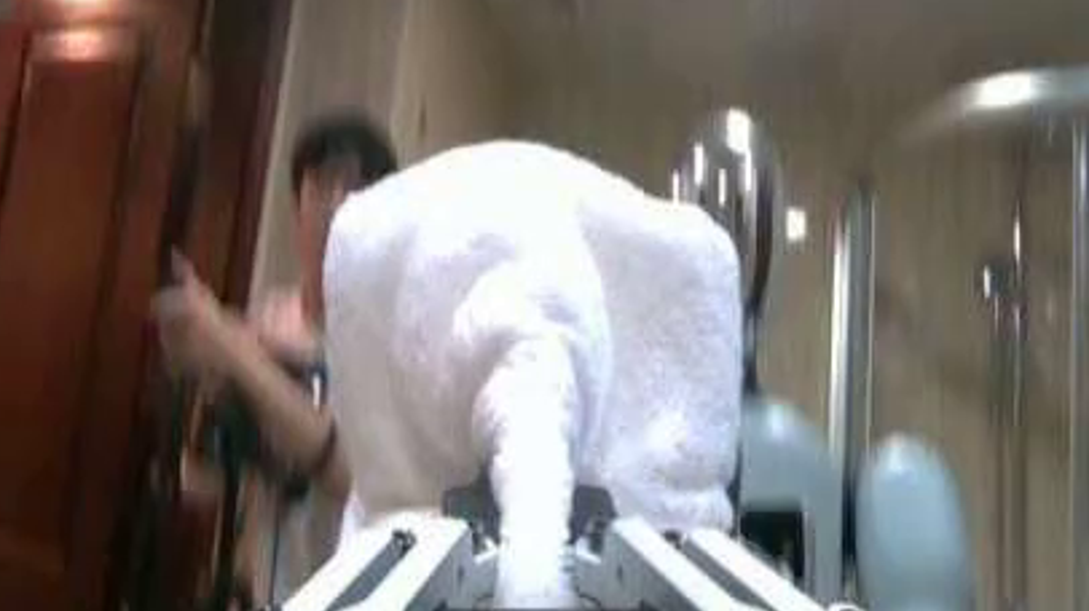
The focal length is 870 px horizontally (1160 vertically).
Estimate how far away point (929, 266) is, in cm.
223.7
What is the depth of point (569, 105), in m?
2.84
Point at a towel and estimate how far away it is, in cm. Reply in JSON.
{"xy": [532, 336], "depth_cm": 18.5}
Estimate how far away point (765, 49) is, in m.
2.52
